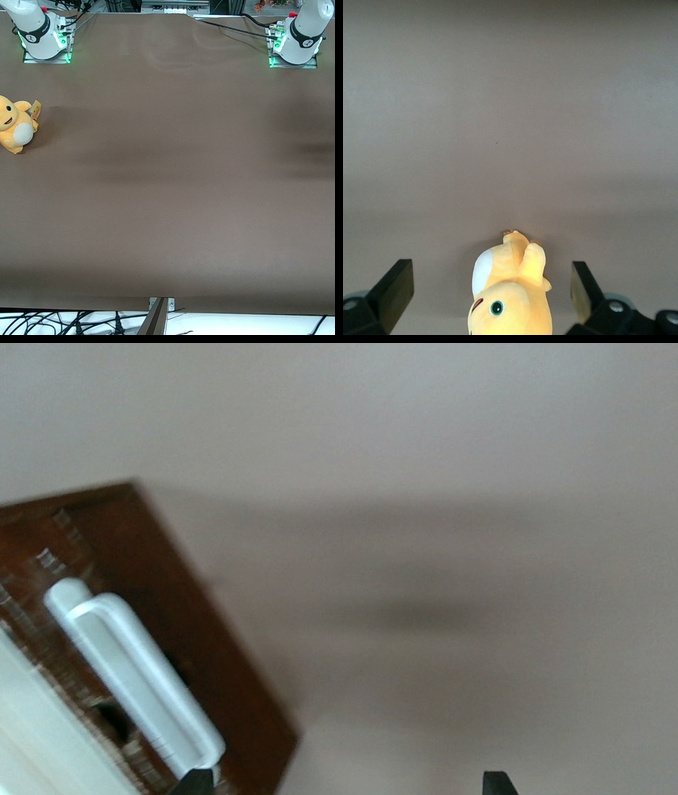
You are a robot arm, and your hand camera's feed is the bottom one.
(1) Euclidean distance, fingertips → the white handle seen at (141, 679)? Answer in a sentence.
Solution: The fingertips are 11.0 inches from the white handle seen at (141, 679).
